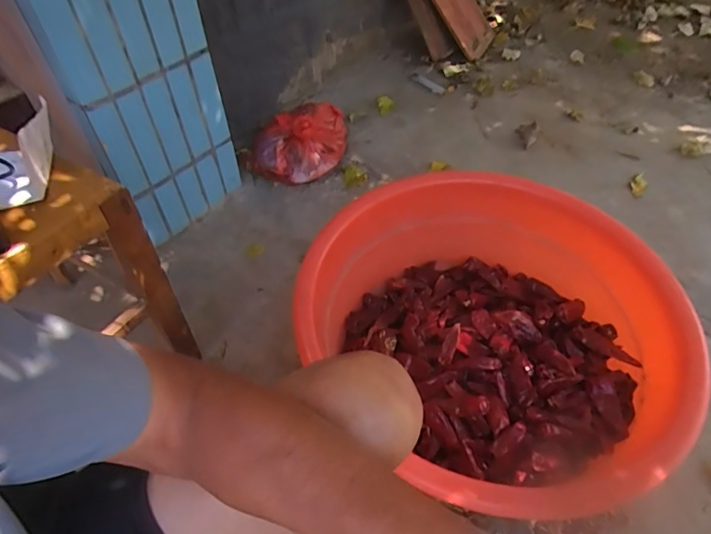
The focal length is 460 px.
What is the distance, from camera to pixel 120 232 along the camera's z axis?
23.41 inches

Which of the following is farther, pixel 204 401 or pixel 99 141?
pixel 99 141

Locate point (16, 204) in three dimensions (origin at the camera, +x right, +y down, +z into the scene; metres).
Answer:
(-0.392, -0.073, 0.530)

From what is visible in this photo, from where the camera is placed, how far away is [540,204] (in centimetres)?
86.5

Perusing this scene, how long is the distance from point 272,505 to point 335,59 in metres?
1.321

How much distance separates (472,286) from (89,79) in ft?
2.637

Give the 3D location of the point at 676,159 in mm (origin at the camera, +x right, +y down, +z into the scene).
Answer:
(790, -265, 1148)

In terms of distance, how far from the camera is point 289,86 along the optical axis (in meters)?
1.287

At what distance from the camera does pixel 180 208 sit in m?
1.050

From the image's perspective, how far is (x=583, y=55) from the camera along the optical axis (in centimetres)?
142.0

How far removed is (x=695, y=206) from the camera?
1.046 metres

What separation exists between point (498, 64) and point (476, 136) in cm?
34.1

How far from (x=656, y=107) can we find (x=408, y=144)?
0.703 m

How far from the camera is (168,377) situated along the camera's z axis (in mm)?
300

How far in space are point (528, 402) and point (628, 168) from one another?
2.490 feet

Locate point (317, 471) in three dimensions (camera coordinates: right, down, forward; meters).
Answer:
(-0.022, 0.116, 0.262)

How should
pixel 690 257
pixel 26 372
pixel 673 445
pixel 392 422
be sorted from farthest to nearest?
pixel 690 257, pixel 673 445, pixel 392 422, pixel 26 372

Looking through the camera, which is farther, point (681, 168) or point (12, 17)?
point (681, 168)

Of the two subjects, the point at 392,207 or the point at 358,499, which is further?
the point at 392,207

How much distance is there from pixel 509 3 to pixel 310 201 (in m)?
1.062

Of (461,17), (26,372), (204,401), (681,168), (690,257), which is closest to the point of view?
(26,372)

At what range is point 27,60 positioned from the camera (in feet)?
2.905

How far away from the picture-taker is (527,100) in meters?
1.335
